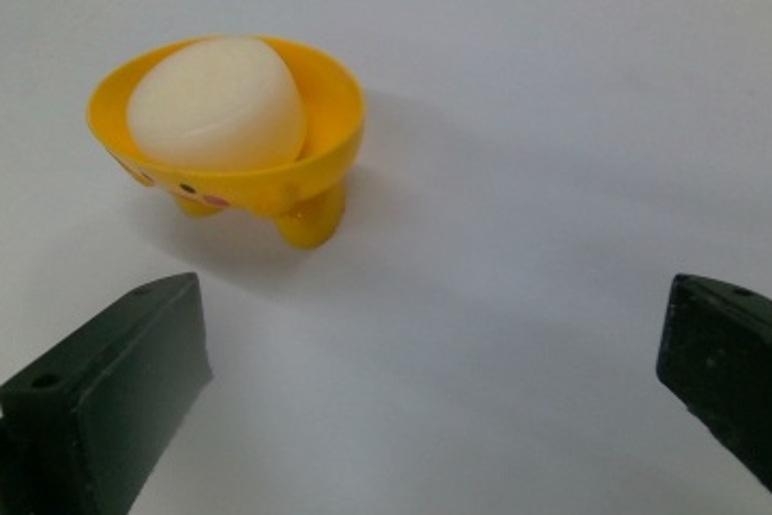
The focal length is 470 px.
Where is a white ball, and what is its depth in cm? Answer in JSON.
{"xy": [215, 119], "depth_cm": 16.4}
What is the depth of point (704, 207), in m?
0.180
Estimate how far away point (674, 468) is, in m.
0.139
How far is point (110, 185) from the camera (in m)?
0.252
